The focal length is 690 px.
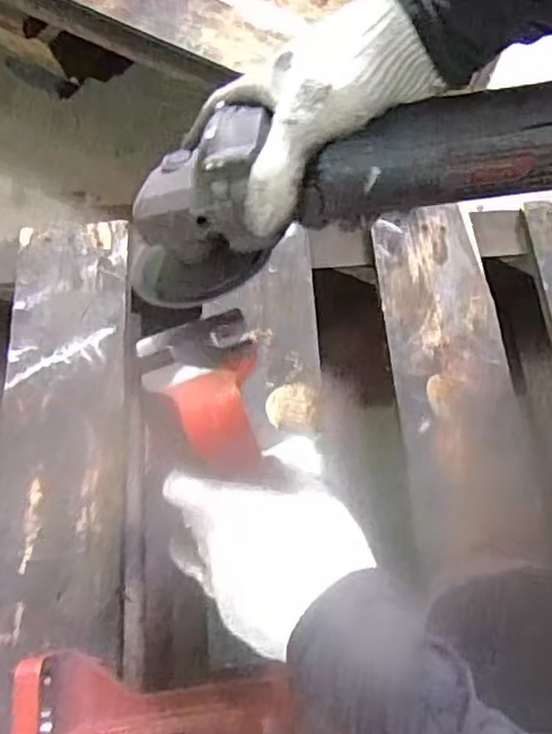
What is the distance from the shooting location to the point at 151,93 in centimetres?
80.3

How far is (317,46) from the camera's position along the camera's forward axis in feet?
1.073

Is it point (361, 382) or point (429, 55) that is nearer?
point (429, 55)

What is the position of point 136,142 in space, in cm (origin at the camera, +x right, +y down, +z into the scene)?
(-16.6, -26.8, 79.6)

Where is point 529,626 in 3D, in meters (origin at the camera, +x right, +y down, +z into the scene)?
(0.176, 0.175, 0.502)

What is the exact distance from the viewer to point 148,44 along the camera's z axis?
25.26 inches

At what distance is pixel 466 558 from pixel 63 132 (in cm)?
63.4

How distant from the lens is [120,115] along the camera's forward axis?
31.50 inches

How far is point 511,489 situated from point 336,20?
0.375 meters

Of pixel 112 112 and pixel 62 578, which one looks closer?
pixel 62 578

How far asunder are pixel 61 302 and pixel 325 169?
34.1 cm

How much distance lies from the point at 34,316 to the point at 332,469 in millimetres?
289

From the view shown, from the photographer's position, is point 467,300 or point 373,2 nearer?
point 373,2

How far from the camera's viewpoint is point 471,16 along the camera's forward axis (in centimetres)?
30.1

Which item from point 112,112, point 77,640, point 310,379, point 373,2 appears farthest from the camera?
point 112,112

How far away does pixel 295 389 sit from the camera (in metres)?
0.587

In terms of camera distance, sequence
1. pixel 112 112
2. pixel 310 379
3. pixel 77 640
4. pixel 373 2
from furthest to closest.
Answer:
pixel 112 112 > pixel 310 379 > pixel 77 640 > pixel 373 2

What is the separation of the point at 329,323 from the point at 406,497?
0.541 feet

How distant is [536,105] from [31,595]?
1.582 feet

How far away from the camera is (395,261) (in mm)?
611

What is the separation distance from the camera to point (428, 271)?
2.012ft

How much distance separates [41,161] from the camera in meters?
0.789

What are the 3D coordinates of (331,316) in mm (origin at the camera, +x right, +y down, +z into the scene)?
(51, -47, 619)
